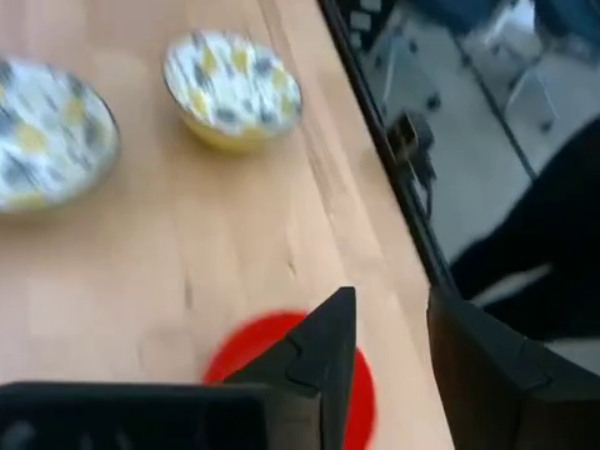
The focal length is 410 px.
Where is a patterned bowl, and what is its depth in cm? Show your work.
Pixel: (31, 131)
Edges: (31, 63), (31, 211)
Apparent size = 211 − 63 = 148 px
True size ≈ 10.7 cm
Depth = focal length × true size ÷ apparent size = 410 × 10.7 ÷ 148 = 29.6 cm
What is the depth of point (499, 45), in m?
2.29
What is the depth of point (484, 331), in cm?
7.5
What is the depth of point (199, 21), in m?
0.47
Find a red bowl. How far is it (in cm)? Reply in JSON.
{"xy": [256, 336], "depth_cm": 31.1}
